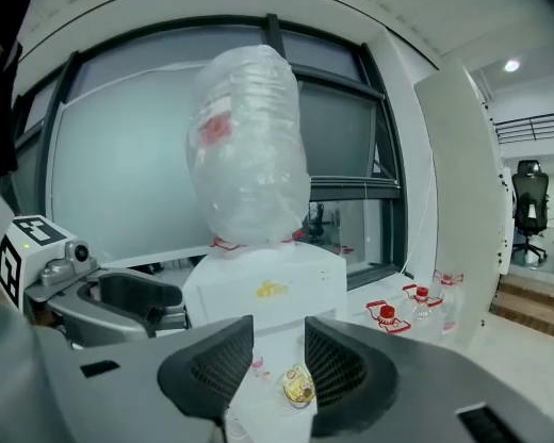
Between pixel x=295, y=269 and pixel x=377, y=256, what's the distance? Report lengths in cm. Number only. 156.1
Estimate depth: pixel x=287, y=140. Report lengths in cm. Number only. 29.1
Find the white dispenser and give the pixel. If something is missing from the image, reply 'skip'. x=264, y=282
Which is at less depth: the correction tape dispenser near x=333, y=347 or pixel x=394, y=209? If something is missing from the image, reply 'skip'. skip
